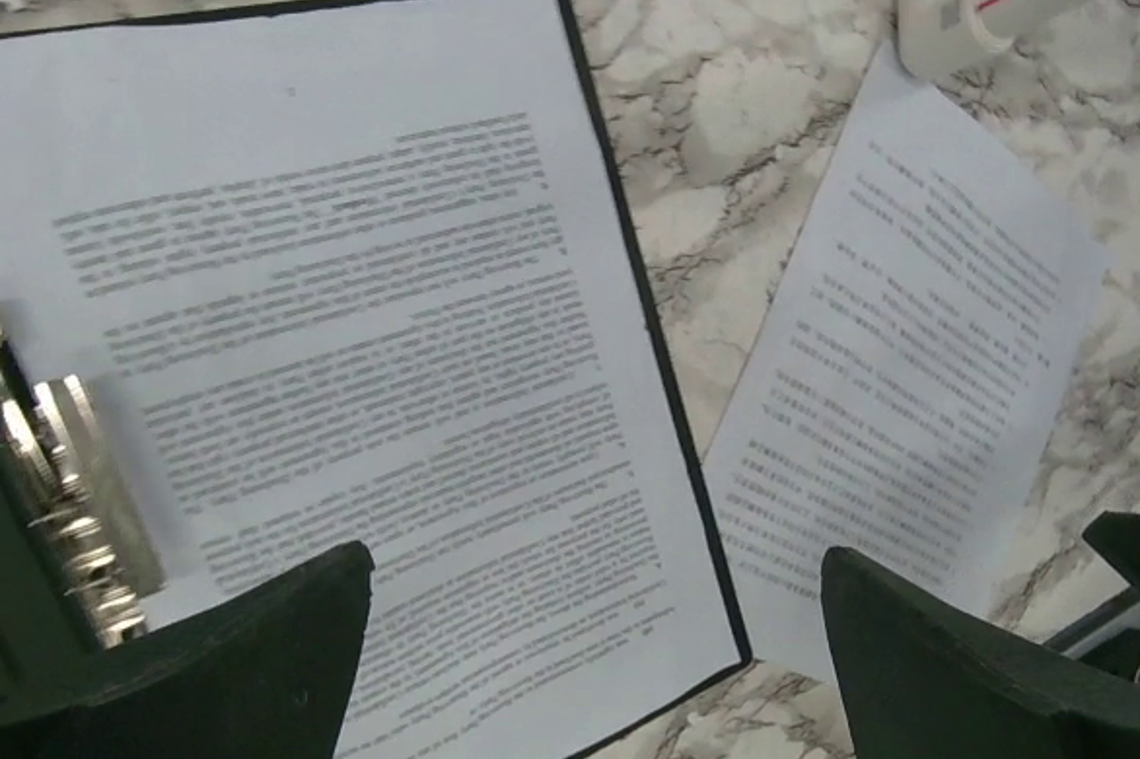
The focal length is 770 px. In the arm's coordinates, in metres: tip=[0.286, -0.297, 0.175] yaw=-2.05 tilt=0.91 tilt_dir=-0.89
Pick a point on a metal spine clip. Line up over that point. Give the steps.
Metal spine clip: at (78, 506)
Spot straight below the gripper: (425, 492)
Error right in the image ≈ -0.108 m
Error up in the image ≈ 0.000 m
Image right, in the arm's axes = (cos(yaw), sin(yaw)) = (cos(-2.05), sin(-2.05)) = (-0.461, -0.887)
Image up, in the arm's axes = (-sin(yaw), cos(yaw)) = (0.887, -0.461)
Move = error right × image right + error up × image up = -0.108 × (-0.461, -0.887) + 0.000 × (0.887, -0.461) = (0.050, 0.096) m
New position = tip + move = (0.286, -0.297) + (0.050, 0.096) = (0.336, -0.201) m
Distance to move = √(0.050² + 0.096²) = 0.108 m
Lined up before the move (within 0.02 m)? 0.108 ≥ 0.02, so no
